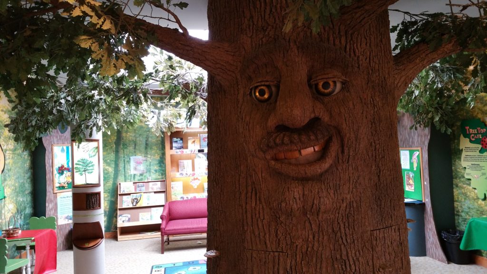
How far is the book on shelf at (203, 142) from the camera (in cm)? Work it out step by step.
Endpoints: (203, 134), (203, 148)
True size ≈ 31.5 cm
Size in the image = 148 - 134 = 14 px
Focal length ≈ 370 px
Distance = focal length · true size / size in the image = 370 · 31.5 / 14 = 832.5 cm
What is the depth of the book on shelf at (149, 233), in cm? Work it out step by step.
Endpoints: (140, 233), (158, 232)
True size ≈ 37.5 cm
Size in the image = √((158 - 140)² + (233 - 232)²) = 18 px
Distance = focal length · true size / size in the image = 370 · 37.5 / 18 = 770.8 cm
